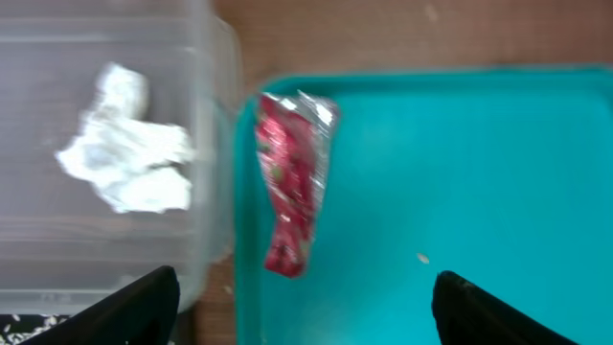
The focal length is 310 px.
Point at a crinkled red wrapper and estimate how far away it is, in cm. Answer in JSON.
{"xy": [297, 119], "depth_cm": 22.4}
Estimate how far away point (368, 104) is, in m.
0.242
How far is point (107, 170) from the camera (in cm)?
22.3
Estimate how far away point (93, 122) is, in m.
0.218
